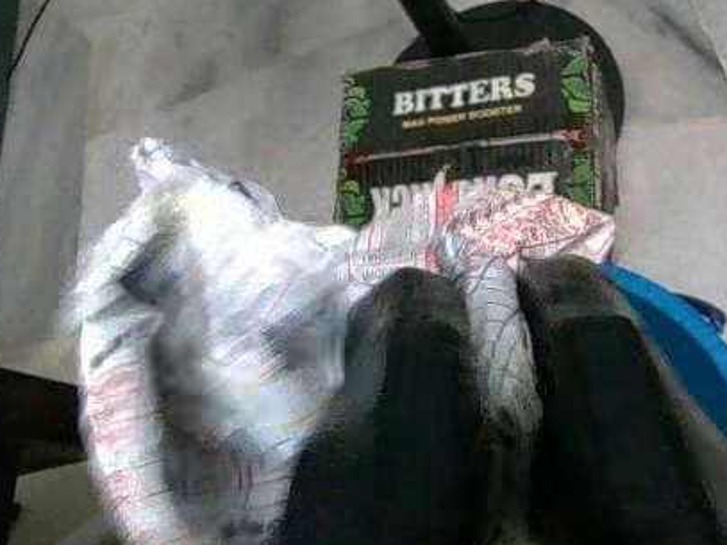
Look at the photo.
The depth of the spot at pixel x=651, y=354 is 6.5 centimeters.
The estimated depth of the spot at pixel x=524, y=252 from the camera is 9.6 centimeters.
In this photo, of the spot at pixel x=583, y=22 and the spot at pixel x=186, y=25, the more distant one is the spot at pixel x=186, y=25.
